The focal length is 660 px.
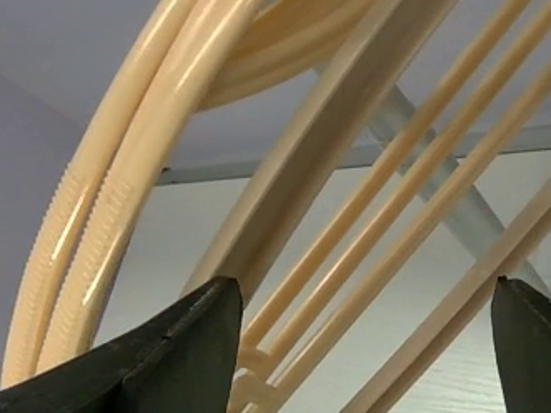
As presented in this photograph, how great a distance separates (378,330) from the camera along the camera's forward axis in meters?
0.543

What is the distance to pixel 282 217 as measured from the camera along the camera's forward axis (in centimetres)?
15.0

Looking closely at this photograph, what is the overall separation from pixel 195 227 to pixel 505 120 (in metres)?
0.563

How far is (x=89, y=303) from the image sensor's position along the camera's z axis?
15.5cm

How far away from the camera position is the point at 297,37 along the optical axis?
0.473ft

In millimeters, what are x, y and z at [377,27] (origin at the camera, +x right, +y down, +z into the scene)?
(23, -40, 145)

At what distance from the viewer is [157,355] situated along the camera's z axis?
0.330ft

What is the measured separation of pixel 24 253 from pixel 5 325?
0.254 feet

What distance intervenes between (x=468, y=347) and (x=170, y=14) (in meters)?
0.407

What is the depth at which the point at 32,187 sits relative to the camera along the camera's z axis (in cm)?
76.0

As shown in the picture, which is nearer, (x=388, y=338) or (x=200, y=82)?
(x=200, y=82)

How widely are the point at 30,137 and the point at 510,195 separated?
523mm

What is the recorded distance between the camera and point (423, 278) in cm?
53.8

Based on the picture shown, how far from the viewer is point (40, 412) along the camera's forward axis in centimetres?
7.9

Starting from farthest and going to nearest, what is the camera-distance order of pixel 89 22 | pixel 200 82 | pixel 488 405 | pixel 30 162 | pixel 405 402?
pixel 30 162, pixel 89 22, pixel 405 402, pixel 488 405, pixel 200 82

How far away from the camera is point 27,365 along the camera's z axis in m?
0.165

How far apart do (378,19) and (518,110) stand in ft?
0.303

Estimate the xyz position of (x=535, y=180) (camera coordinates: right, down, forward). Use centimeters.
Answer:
(21.1, -2.1, 51.3)

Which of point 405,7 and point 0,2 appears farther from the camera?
point 0,2

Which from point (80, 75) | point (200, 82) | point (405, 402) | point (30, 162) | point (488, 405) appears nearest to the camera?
point (200, 82)

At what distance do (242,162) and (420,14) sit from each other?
610 mm

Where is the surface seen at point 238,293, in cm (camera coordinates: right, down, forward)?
(-0.8, 2.0, 15.0)
